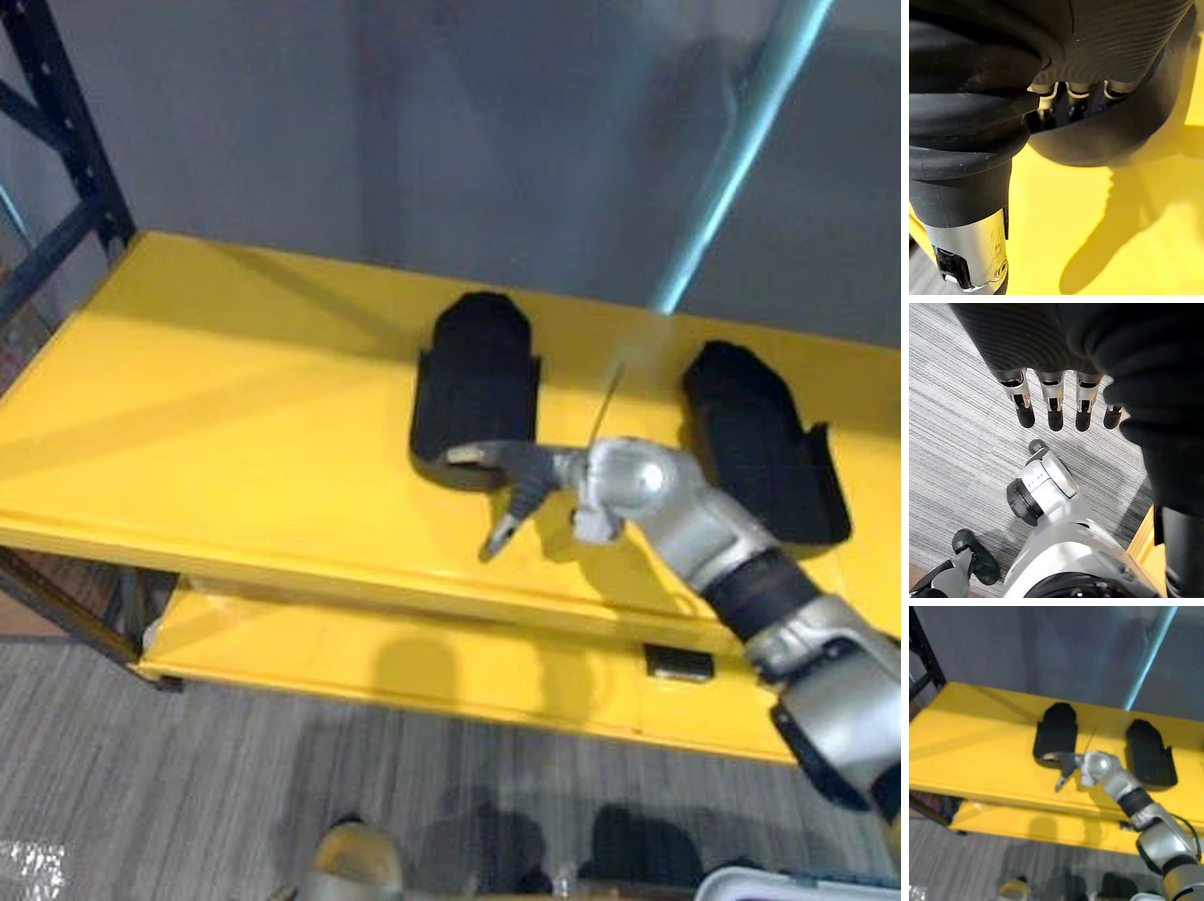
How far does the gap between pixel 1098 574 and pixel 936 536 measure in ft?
2.068

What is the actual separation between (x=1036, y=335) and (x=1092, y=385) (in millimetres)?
69

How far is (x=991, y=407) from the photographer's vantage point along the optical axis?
0.602m

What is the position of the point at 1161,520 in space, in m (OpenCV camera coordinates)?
(0.039, 0.026, 0.064)

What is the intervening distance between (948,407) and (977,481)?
0.778 feet

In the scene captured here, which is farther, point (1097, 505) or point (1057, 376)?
point (1097, 505)

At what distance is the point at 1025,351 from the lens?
7.7cm

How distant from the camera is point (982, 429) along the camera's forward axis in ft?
1.962

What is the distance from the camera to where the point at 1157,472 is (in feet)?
0.190

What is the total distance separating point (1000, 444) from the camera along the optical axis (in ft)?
1.970

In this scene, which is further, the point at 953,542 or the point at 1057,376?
the point at 953,542

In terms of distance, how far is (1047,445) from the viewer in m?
0.608

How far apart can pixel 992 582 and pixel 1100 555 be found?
0.598 metres

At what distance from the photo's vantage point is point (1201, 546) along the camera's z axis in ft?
0.186

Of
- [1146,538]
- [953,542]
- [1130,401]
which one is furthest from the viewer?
[953,542]

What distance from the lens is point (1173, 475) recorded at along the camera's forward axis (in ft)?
0.178

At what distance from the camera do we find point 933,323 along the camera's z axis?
59.5 centimetres

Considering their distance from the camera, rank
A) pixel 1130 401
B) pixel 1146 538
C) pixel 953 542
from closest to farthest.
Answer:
1. pixel 1130 401
2. pixel 1146 538
3. pixel 953 542

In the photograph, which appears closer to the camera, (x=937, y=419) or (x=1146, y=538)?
(x=1146, y=538)

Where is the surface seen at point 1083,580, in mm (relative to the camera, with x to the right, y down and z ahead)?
(15, 72, 99)

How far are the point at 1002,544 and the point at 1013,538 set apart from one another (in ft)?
0.116

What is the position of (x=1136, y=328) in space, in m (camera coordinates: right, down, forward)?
(0.020, -0.030, 0.045)

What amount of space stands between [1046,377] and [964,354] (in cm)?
60.9
